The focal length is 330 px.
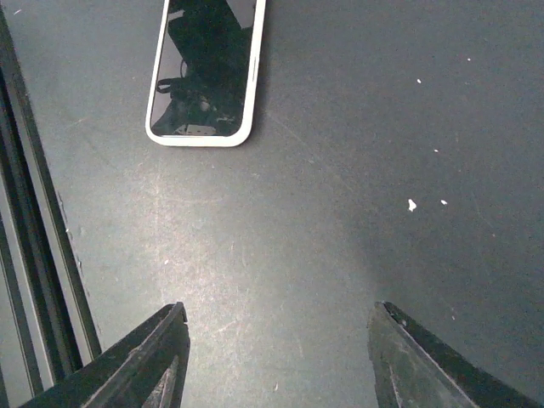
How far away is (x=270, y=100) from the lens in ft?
0.747

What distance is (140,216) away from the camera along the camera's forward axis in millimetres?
234

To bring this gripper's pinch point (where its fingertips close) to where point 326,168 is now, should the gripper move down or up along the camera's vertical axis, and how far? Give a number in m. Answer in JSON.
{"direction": "up", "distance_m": 0.056}

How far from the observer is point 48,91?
10.63 inches

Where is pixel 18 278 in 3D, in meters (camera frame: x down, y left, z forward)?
(0.055, 0.188, 0.247)

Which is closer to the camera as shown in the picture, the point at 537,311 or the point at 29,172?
the point at 537,311

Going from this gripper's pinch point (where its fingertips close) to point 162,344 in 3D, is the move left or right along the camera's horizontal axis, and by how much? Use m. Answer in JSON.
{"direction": "left", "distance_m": 0.027}

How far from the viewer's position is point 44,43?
28.0 centimetres

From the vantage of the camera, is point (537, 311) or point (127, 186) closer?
point (537, 311)

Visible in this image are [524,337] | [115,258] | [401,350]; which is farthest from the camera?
[115,258]

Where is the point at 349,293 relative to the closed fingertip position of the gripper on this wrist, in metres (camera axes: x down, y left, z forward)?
(0.019, -0.046, 0.102)

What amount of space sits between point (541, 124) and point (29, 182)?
35.7 cm

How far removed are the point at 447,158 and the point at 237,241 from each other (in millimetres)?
139

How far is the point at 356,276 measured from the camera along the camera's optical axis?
198 millimetres

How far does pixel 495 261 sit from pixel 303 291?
0.359ft

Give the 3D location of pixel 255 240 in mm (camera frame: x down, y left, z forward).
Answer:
(23, 9, 215)

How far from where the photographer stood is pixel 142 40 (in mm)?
258

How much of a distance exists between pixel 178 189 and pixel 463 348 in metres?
0.199

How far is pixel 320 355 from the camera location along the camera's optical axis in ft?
0.642

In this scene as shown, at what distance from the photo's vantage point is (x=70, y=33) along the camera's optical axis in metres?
0.275

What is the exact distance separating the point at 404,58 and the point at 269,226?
0.139 m

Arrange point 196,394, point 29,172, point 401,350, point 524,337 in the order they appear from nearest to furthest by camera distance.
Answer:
point 401,350, point 524,337, point 196,394, point 29,172

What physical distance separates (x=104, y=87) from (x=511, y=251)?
299mm

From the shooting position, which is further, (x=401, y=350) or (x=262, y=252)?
(x=262, y=252)

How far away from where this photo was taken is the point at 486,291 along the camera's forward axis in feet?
0.600

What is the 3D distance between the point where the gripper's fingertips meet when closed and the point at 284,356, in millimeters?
119

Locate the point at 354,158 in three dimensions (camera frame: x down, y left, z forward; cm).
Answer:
(-2.9, -5.4, 21.0)
